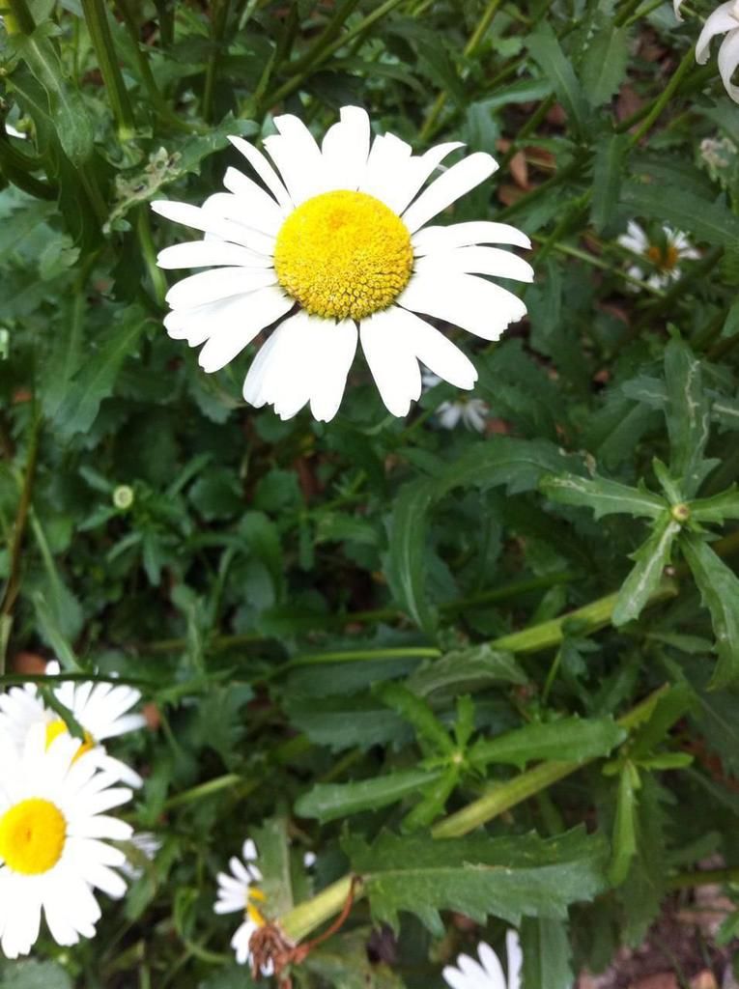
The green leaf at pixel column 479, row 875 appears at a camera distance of 28.2cm.
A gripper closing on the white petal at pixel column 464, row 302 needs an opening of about 0.9cm.
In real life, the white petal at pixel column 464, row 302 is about 2.1cm long.
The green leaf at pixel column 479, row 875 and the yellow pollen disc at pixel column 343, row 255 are 13.8cm apart.
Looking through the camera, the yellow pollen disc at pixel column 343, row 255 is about 22.5cm away.
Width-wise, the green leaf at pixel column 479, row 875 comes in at 1.8cm.
